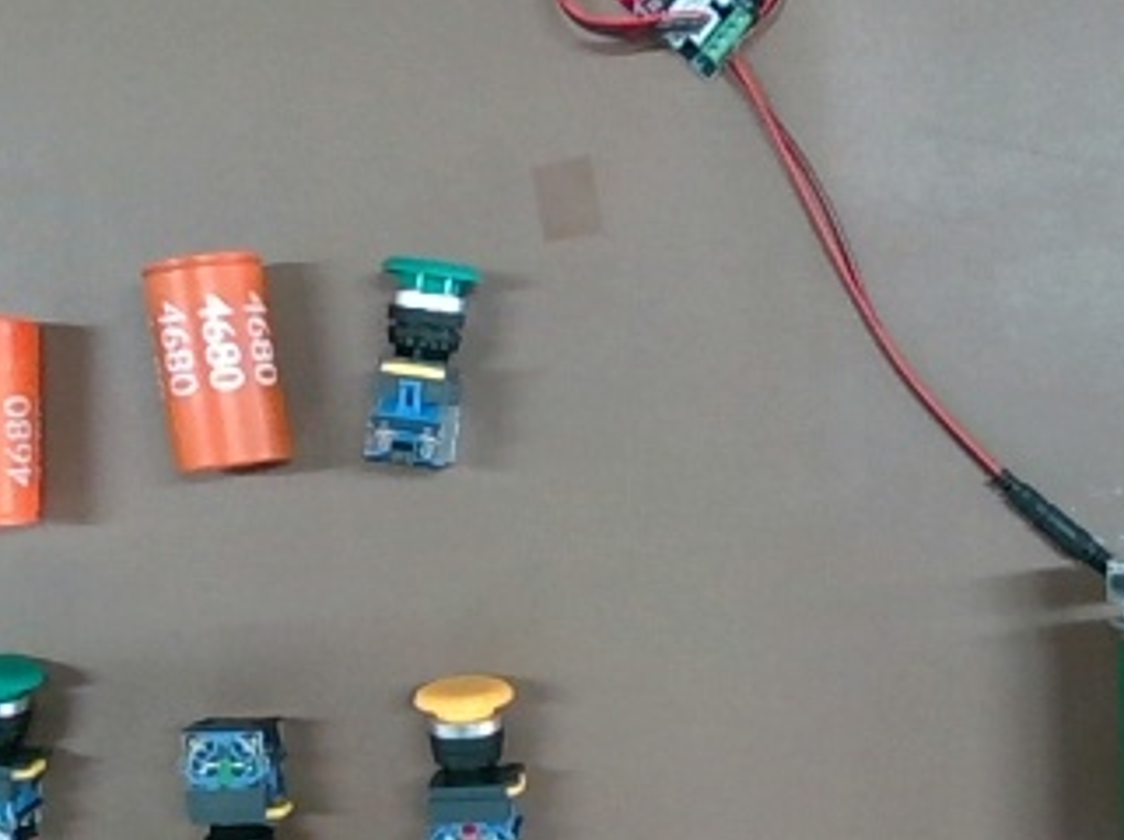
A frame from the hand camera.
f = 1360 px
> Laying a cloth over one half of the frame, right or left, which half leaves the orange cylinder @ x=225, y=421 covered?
left
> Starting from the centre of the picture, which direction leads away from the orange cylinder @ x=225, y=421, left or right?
right
